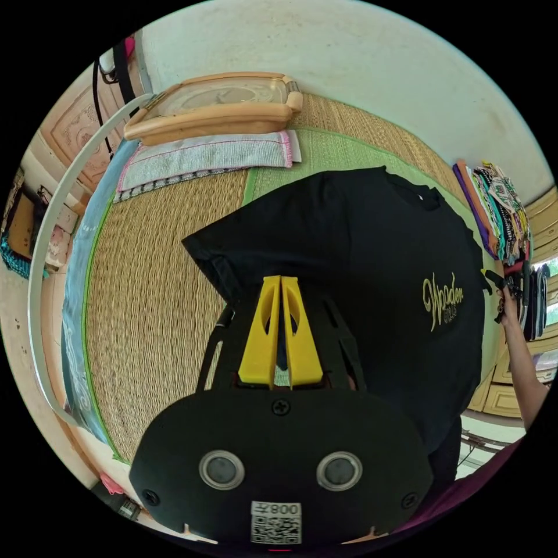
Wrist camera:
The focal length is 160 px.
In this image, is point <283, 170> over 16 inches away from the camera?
Nope.
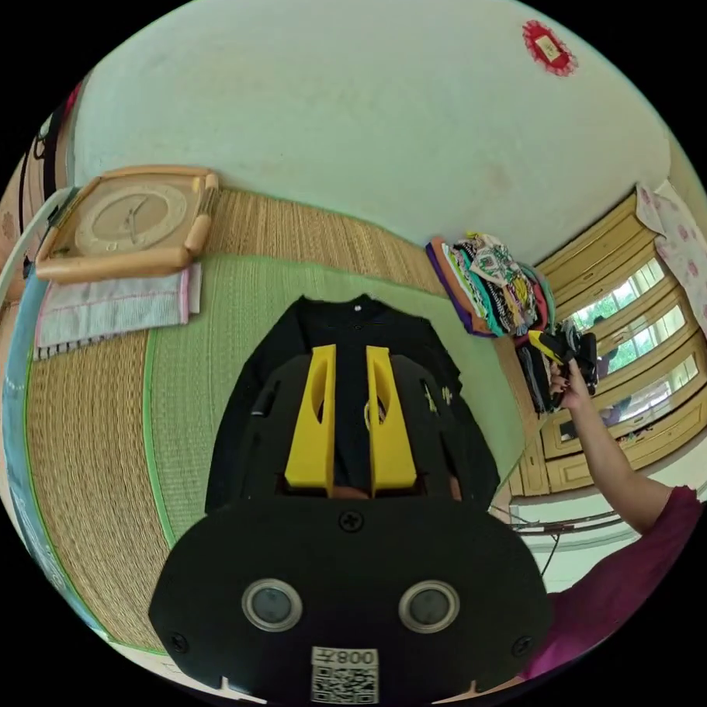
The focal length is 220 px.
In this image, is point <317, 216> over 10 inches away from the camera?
Yep.
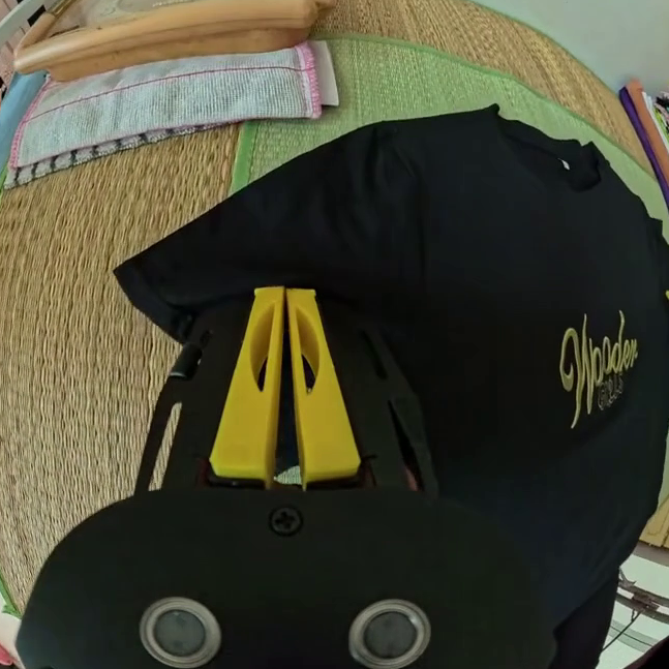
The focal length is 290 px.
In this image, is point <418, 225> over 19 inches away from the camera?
Nope.
